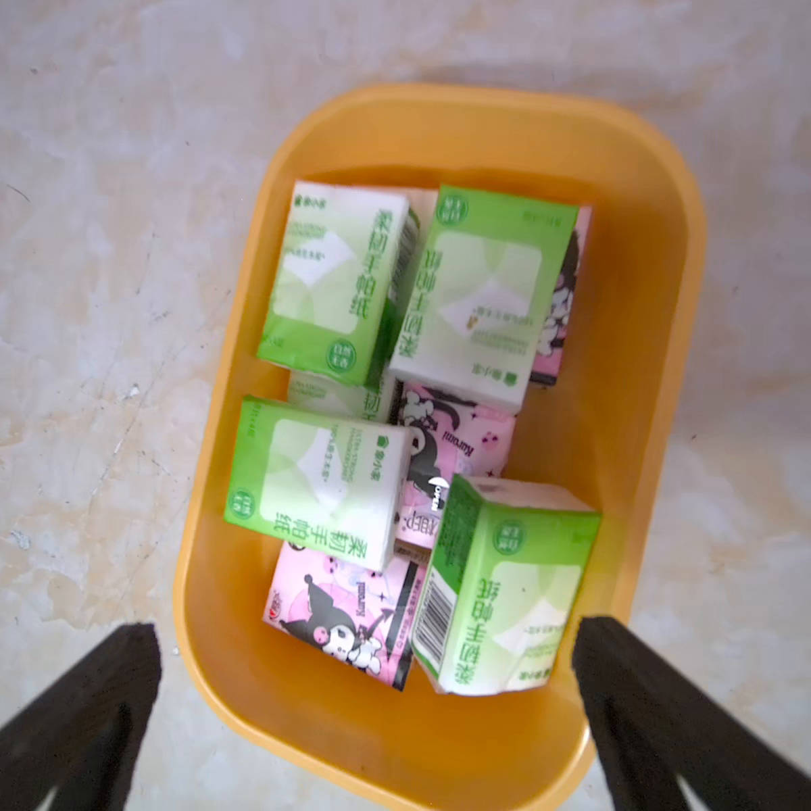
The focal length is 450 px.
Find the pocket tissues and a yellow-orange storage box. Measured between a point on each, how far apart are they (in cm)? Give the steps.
Pocket tissues: pixel (339, 282), depth ≈ 18.3 cm
Yellow-orange storage box: pixel (678, 282), depth ≈ 15.6 cm
Gap in the image plane ≈ 11.7 cm
Depth gap = 18.3 - 15.6 = 2.7 cm
Distance = sqrt(gap in the image plane^2 + depth gap^2) = sqrt(11.7^2 + 2.7^2) = 12.0 cm
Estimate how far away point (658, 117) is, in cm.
21.6
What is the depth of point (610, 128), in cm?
16.0
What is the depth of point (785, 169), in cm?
20.2
